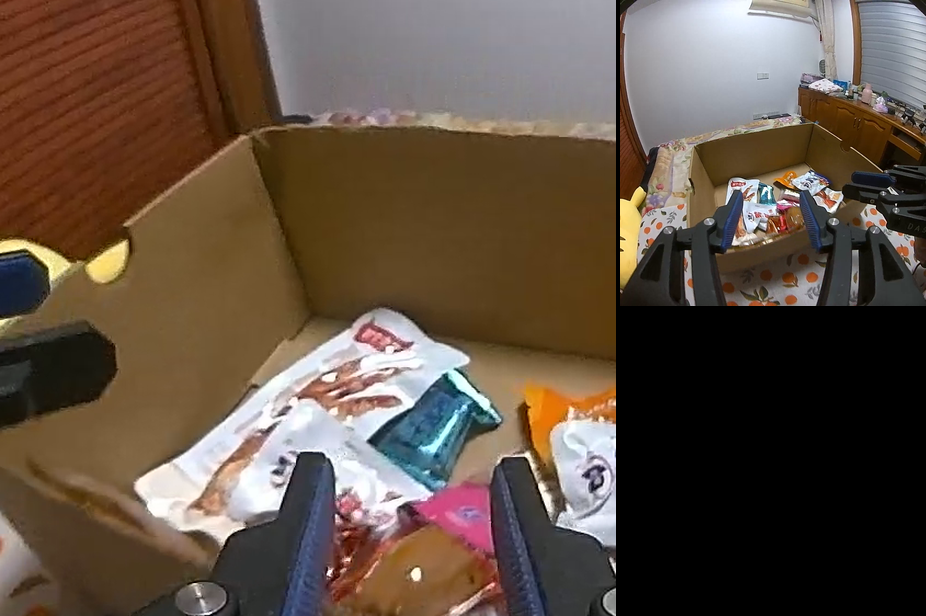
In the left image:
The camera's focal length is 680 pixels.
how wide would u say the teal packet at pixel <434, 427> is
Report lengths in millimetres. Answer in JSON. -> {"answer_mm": 33}
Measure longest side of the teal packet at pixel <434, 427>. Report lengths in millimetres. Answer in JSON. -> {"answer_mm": 52}
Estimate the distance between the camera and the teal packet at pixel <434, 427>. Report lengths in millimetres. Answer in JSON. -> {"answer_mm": 309}
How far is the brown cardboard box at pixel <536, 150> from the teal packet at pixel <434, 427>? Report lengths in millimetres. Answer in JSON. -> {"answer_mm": 137}
